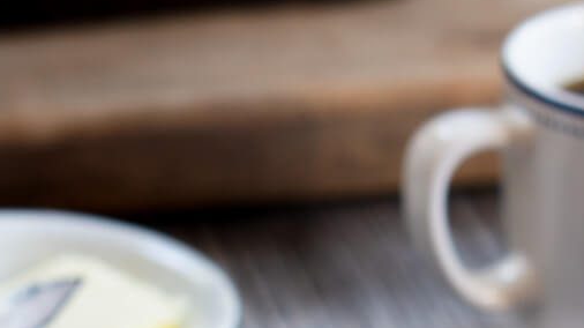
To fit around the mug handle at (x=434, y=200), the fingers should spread 0.04 m.
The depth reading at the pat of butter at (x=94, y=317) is 0.57 m.
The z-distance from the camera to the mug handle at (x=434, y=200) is 0.57 m.
